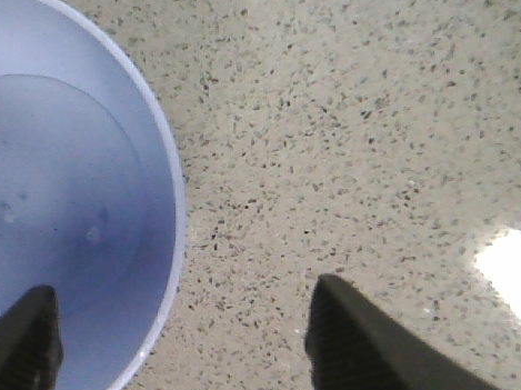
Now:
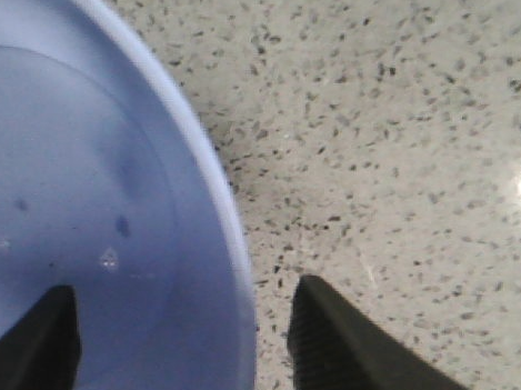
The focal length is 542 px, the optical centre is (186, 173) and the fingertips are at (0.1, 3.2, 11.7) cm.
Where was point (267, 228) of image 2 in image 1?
[207, 207]
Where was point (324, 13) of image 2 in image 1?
[246, 66]
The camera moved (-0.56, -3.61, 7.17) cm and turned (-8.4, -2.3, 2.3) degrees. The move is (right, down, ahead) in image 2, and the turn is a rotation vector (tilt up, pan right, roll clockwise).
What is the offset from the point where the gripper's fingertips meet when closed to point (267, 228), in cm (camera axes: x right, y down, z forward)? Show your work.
Match in image 1: (207, 207)
Lens distortion: small
Without the rotation = (207, 207) rotated by (8.4, 2.3, -2.3) degrees = (229, 126)
Parallax in y = 126 - 228 = -102 px
Pixels from centre = 126 - 173 = -47 px
Depth = (focal length * move down - pixels from centre * move ahead) / parallax = (542 * (-3.61) - (-47) * 7.17) / (-102) = (-1956.62 - (-336.99)) / (-102) = -1619.63 / (-102) = 15.9 cm
Right of the camera = (x - centre x) * depth / focal length = (267 - 186) * 15.9 / 542 = 2.4 cm
Down from the camera = (y - centre y) * depth / focal length = (228 - 173) * 15.9 / 542 = 1.6 cm
Offset = (right, down, depth) - fingertips = (2.4, 1.6, 15.9) - (0.1, 3.2, 11.7) = (2.3, -1.6, 4.2) cm
Between the fingers? no
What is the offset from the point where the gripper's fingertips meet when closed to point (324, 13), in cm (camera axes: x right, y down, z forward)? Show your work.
Match in image 1: (246, 66)
Lens distortion: small
Without the rotation = (246, 66) rotated by (8.4, 2.3, -2.3) degrees = (265, -23)
Parallax in x = 265 - 324 = -59 px
Pixels from centre = 265 - 186 = 79 px
Depth = (focal length * move right - pixels from centre * move ahead) / parallax = (542 * (-0.56) - 79 * 7.17) / (-59) = (-303.52 - 566.43) / (-59) = -869.95 / (-59) = 14.7 cm
Right of the camera = (x - centre x) * depth / focal length = (324 - 186) * 14.7 / 542 = 3.7 cm
Down from the camera = (y - centre y) * depth / focal length = (13 - 173) * 14.7 / 542 = -4.3 cm
Offset = (right, down, depth) - fingertips = (3.7, -4.3, 14.7) - (0.1, 3.2, 11.7) = (3.6, -7.5, 3.0) cm
Between the fingers? no
